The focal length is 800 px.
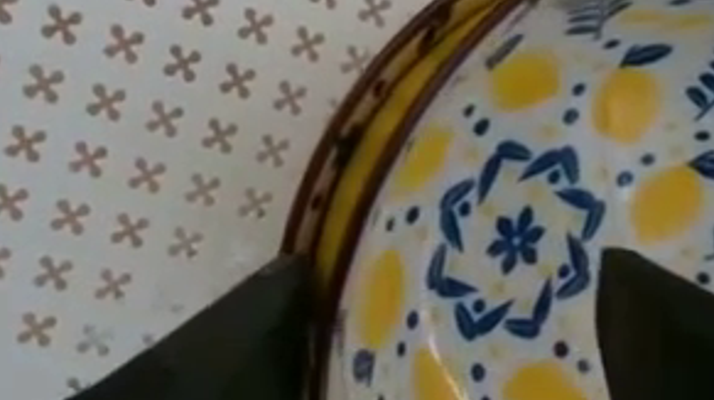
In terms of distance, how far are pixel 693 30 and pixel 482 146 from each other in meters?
0.04

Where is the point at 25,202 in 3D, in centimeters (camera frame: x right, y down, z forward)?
(-6.5, 0.0, 15.8)

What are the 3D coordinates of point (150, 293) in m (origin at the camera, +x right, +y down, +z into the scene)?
(-0.044, 0.019, 0.171)

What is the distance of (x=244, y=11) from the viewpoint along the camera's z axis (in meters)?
0.16

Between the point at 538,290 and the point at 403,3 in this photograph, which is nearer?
the point at 538,290

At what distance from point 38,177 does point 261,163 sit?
0.147 ft

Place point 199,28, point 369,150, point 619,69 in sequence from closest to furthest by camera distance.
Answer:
point 369,150, point 619,69, point 199,28

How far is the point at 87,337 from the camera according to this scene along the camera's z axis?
0.553 ft

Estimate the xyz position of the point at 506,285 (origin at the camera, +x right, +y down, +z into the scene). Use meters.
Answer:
(0.028, 0.016, 0.150)

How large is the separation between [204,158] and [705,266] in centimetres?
10.2

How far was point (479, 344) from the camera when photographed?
14.9cm

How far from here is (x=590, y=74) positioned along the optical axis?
13.8 centimetres

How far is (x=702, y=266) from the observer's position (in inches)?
5.99

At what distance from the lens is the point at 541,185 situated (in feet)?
0.48

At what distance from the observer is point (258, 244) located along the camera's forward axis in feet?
0.58

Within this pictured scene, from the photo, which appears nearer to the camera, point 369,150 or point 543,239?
point 369,150

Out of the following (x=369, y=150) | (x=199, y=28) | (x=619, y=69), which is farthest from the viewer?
(x=199, y=28)

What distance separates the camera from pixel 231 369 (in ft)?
0.24

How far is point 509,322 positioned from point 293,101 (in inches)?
2.53

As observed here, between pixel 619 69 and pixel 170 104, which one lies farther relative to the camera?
pixel 170 104

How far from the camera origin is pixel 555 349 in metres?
0.15

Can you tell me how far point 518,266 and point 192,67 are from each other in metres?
0.08
